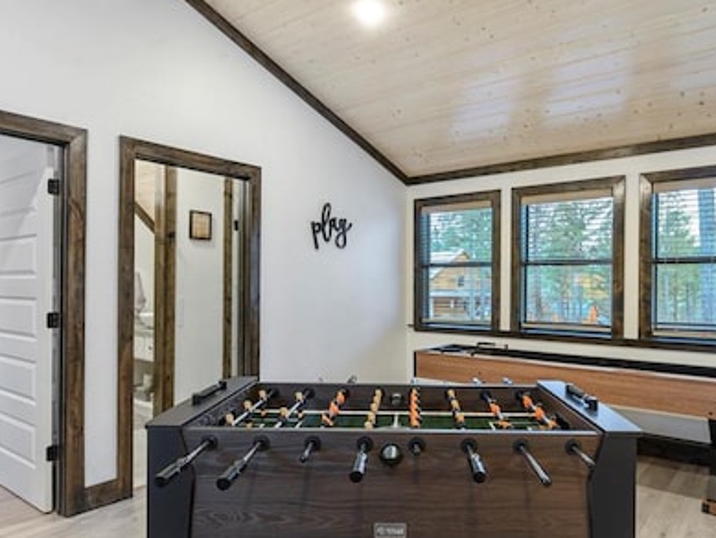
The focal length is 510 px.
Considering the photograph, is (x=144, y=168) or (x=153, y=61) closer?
(x=153, y=61)

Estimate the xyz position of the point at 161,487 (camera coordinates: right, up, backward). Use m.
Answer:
(-0.50, -0.57, -1.36)

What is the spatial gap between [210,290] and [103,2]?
87.9 inches

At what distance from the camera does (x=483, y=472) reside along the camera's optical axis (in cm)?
123

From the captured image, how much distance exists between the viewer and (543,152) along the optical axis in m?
4.18

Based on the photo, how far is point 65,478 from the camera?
2.86 metres

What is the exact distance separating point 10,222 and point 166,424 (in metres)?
2.51

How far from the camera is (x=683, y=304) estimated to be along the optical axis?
354cm

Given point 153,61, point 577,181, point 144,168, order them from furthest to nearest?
point 144,168, point 577,181, point 153,61

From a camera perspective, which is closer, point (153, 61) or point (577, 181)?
point (153, 61)

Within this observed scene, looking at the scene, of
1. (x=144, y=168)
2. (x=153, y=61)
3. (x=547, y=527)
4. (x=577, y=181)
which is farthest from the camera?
(x=144, y=168)

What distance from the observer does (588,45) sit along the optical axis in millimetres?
2948

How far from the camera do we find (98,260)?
9.93 ft

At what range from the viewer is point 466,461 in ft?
4.44

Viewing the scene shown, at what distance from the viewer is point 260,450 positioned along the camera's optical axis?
4.64ft

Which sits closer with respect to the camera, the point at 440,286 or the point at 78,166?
the point at 78,166

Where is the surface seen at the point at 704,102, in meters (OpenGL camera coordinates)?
(2.24, 1.07, -3.14)

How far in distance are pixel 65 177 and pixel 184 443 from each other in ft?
6.84

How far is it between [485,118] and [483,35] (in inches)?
35.2

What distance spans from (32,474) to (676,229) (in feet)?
14.6

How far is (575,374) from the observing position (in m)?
3.19

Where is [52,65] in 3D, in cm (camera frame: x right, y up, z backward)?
(-158, 106, -288)

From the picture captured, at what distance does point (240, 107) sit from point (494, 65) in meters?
1.77
